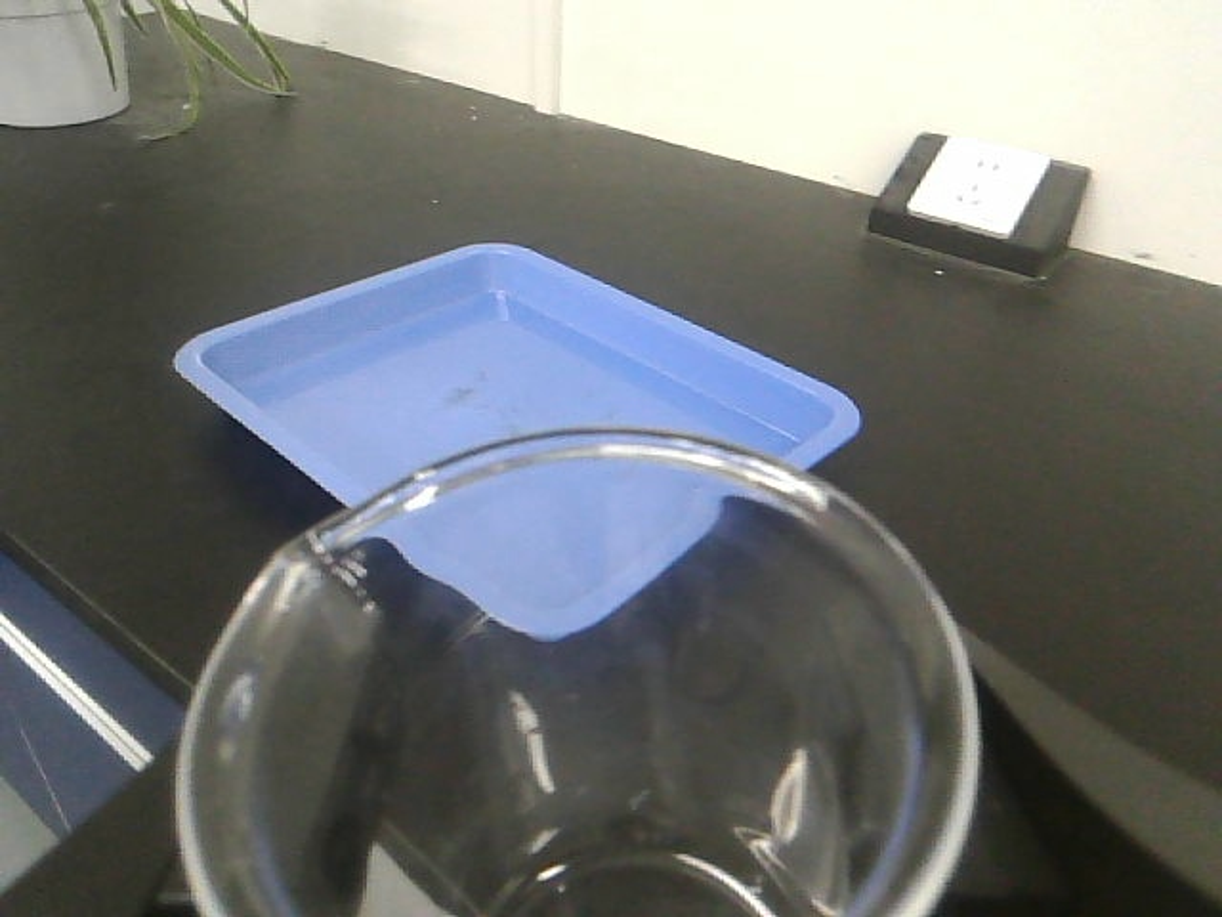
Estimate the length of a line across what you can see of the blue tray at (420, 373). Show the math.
Actual size ≈ 31.2 cm
Endpoints: (203, 391), (745, 347)
Size in pixels = sqrt((745 - 203)^2 + (391 - 347)^2) = 544 px
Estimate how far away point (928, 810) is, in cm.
8.5
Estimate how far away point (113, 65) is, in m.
0.974
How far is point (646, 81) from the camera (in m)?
0.997
